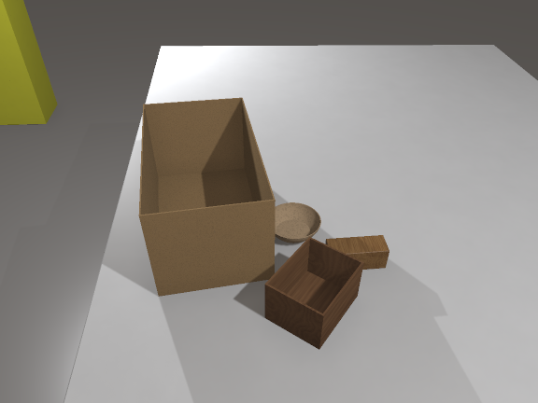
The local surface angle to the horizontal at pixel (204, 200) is 0 degrees.
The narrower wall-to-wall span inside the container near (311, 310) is 0.08 m.
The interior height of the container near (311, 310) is 0.07 m.
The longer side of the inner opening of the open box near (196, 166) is 0.29 m.
